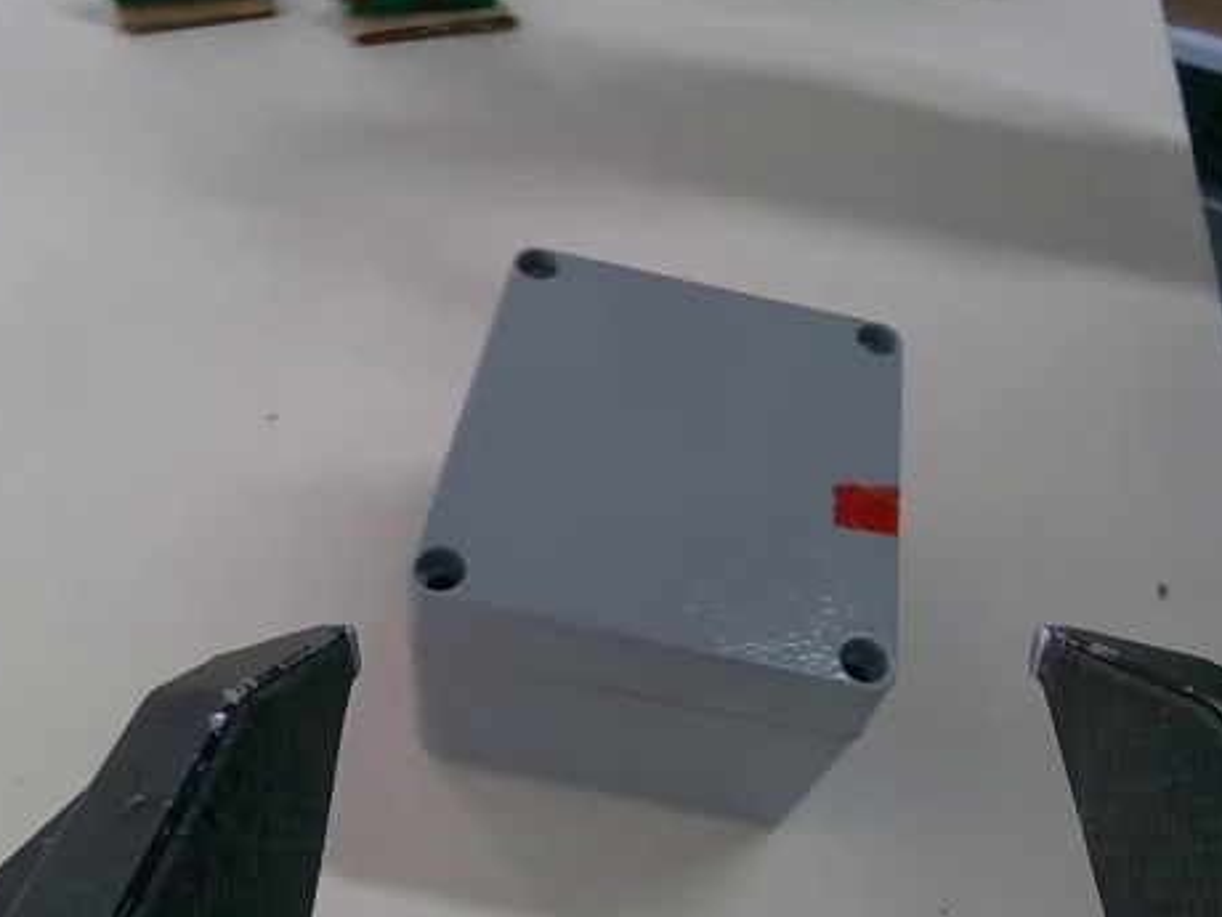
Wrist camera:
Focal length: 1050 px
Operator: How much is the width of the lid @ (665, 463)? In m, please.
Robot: 0.070 m
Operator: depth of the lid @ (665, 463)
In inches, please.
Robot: 6.5 in
